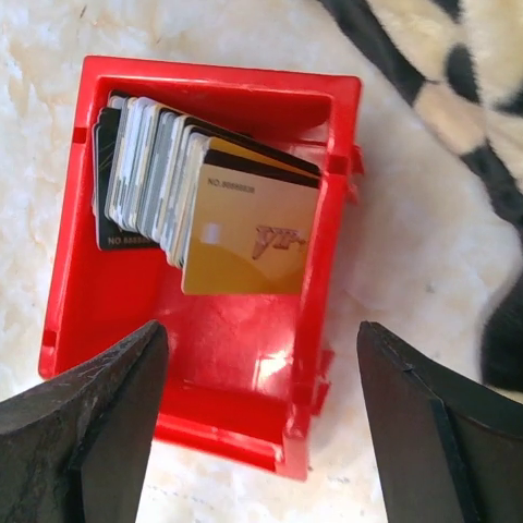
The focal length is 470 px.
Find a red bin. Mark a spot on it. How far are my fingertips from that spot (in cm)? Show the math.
Where the fingertips would meet: pixel (264, 329), depth ≈ 14.9 cm
Red bin: pixel (246, 387), depth ≈ 26.3 cm
Forward = object depth − fingertip depth = 26.3 − 14.9 = 11.4 cm
Right of the fingertips ≈ -1.3 cm
Down from the fingertips ≈ 4.8 cm
Distance = √(forward² + right² + down²) = √(11.4² + (-1.3)² + 4.8²) = 12.4 cm
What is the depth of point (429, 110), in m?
0.213
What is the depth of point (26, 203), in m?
0.295
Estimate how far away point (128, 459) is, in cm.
10.7
